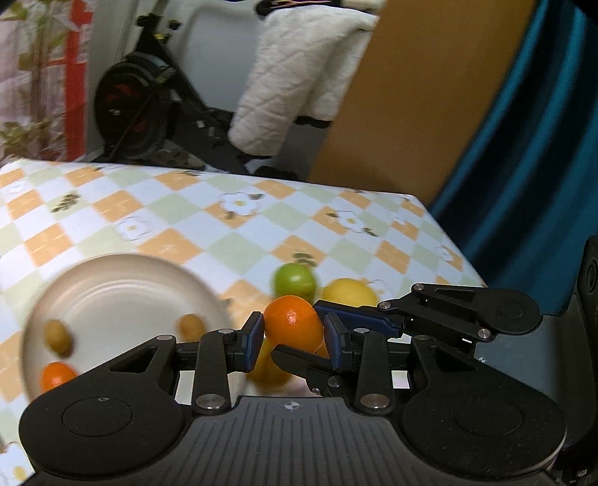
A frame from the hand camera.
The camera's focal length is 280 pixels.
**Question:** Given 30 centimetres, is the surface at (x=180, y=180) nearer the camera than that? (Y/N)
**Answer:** N.

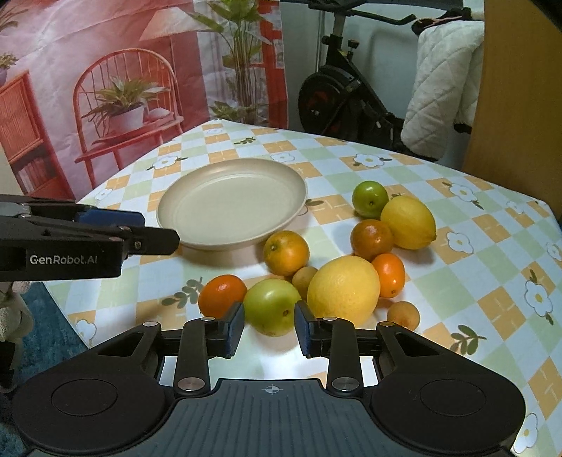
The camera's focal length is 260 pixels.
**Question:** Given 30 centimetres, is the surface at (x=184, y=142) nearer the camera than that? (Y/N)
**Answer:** N.

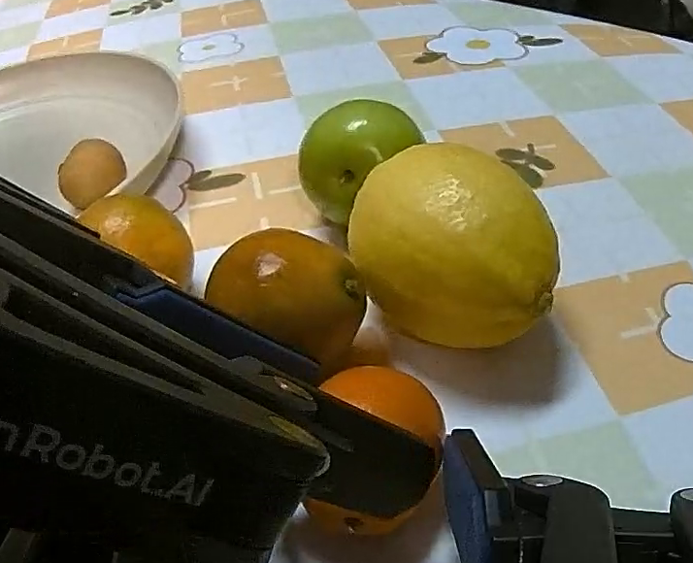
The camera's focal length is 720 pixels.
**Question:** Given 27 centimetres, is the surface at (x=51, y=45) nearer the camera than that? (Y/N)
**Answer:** N.

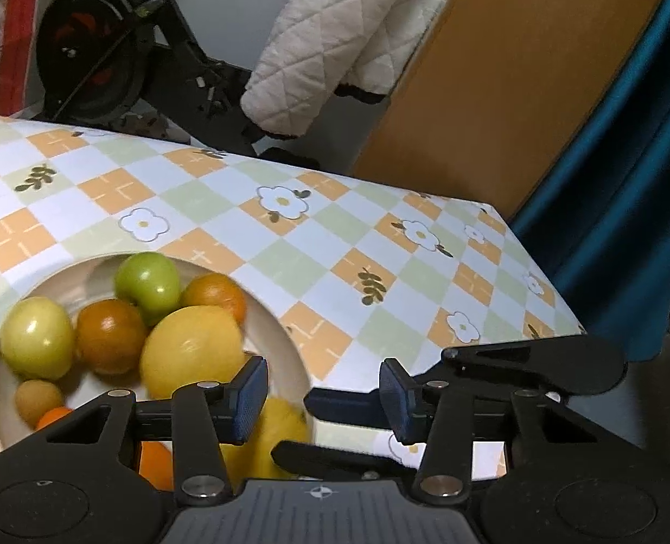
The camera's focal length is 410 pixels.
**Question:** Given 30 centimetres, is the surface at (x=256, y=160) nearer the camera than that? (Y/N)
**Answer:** N.

